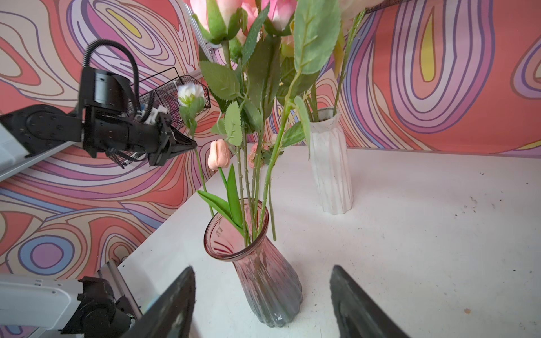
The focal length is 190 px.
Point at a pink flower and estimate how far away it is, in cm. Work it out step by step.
Pixel: (218, 156)
Opposite edges: (218, 139), (218, 167)
Span in the image = 167 - 139 = 28 px
Actual span ≈ 4.1 cm
Distance from the camera = focal length × actual span / span in the image = 190 × 4.1 / 28 = 27.8 cm
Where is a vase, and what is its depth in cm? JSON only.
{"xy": [327, 139], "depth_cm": 37.4}
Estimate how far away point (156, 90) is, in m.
0.685
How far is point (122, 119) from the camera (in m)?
0.341
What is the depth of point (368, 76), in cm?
55.4
